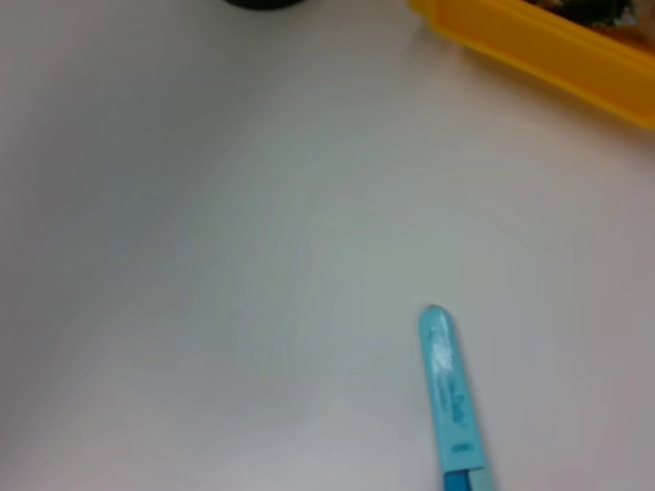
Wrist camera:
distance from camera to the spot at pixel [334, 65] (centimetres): 33.7
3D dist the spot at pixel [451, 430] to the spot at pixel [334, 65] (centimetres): 18.3
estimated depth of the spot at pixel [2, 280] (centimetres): 32.4
